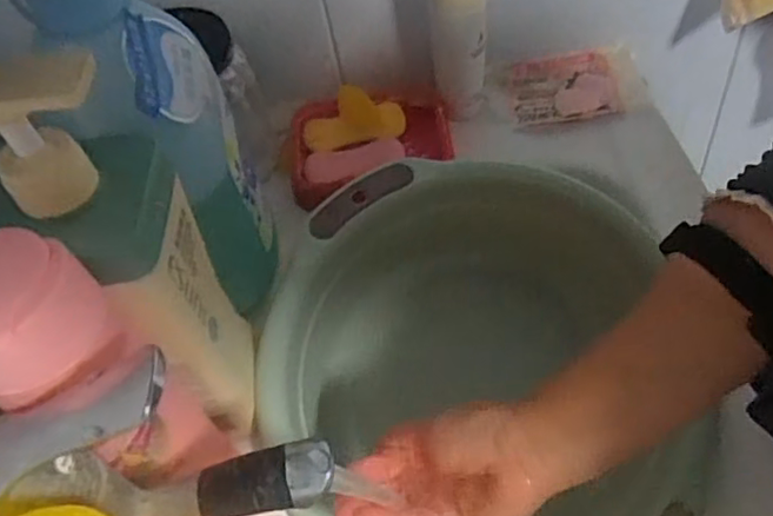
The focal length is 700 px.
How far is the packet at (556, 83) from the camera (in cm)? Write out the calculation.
Edges: (487, 104), (642, 76)
Actual size ≈ 14.7 cm
Apparent size = √((642 - 487)² + (104 - 76)²) = 158 px
Depth = focal length × actual size / apparent size = 700 × 14.7 / 158 = 65.1 cm
